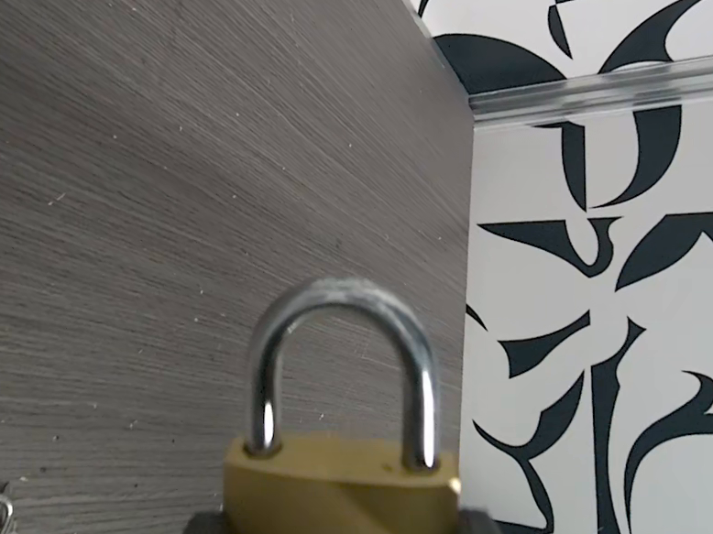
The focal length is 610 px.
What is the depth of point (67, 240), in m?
0.265
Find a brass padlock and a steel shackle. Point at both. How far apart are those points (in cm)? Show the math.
Brass padlock: at (338, 509), depth ≈ 8.9 cm
Steel shackle: at (283, 322), depth ≈ 9.0 cm
Difference in the image plane ≈ 2.6 cm
Depth difference = 9.0 − 8.9 = 0.1 cm
Total distance = √(difference in the image plane² + depth difference²) = √(2.6² + 0.1²) = 2.6 cm
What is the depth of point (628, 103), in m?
0.764
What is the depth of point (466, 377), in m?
0.751
